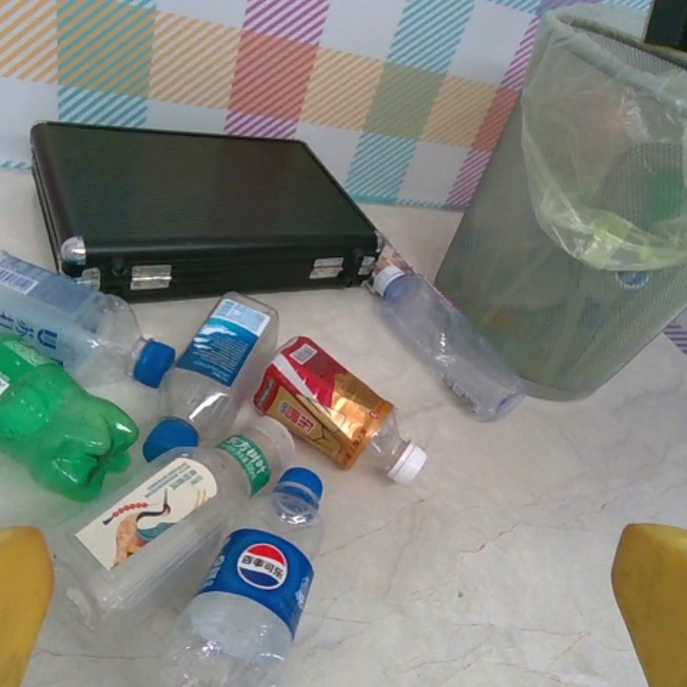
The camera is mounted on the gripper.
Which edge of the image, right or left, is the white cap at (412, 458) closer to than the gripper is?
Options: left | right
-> right
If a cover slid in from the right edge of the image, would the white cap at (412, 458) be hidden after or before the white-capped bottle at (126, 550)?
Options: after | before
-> before
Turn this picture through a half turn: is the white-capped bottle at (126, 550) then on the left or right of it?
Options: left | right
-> right
